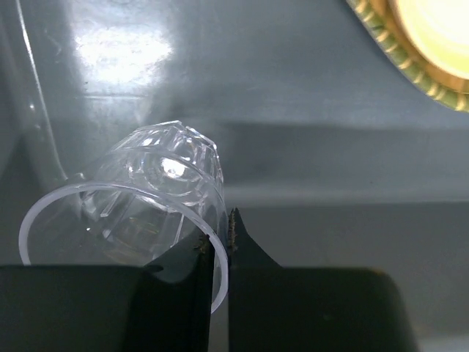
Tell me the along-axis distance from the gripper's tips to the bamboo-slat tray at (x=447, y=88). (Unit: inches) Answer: 3.5in or so.
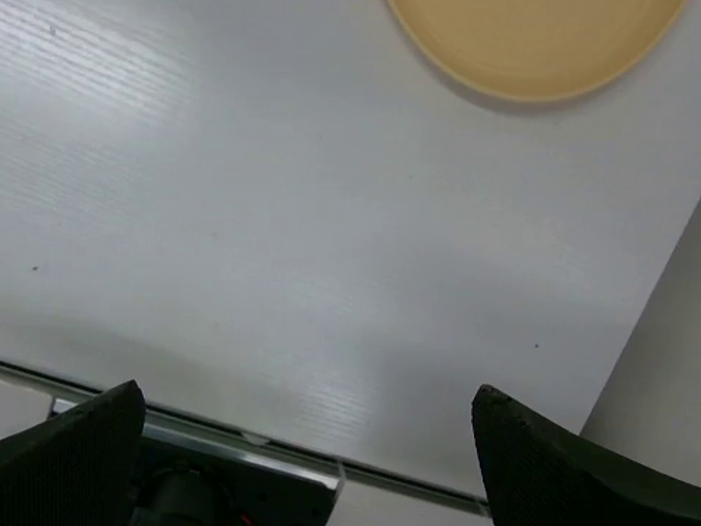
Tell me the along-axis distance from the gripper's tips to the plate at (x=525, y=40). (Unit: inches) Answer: 10.3in or so.
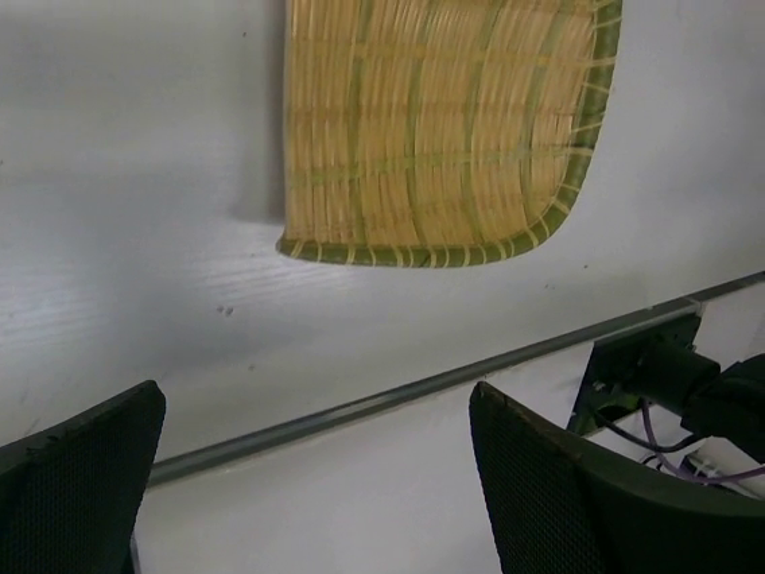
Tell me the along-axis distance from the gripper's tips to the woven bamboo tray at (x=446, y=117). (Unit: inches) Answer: 7.4in or so.
